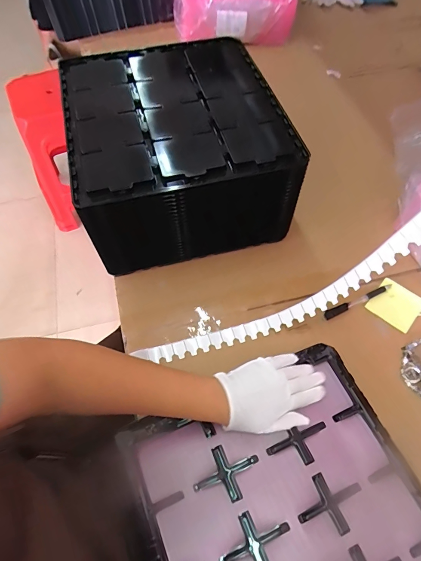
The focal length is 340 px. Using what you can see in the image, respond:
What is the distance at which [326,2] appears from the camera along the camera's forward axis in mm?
1091

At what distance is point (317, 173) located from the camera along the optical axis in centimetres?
88.3

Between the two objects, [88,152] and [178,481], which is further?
[88,152]

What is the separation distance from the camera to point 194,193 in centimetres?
49.4

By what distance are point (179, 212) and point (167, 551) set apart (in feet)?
1.444

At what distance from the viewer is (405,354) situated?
0.525 metres

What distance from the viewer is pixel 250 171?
1.621ft

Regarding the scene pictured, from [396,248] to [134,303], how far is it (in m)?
0.406

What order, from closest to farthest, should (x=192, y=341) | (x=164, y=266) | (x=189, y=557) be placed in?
(x=189, y=557) → (x=192, y=341) → (x=164, y=266)

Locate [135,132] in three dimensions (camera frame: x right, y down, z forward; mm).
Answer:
(-114, -224, 531)

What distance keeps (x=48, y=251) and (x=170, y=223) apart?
4.332 ft

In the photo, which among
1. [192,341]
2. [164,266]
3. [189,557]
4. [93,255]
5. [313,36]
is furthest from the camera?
[93,255]

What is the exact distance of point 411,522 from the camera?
0.400 m

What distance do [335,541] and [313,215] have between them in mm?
629

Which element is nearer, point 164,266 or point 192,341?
point 192,341

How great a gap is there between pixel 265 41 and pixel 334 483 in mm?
1057

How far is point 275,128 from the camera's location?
542 millimetres

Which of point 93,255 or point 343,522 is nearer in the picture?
point 343,522

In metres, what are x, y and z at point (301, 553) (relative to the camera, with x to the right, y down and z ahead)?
(0.106, 0.319, 0.382)

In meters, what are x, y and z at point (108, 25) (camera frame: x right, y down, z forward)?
(-0.300, -0.748, 1.042)

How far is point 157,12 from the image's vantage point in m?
1.075

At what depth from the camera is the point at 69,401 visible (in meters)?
0.369

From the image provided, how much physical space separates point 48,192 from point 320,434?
141.1 cm
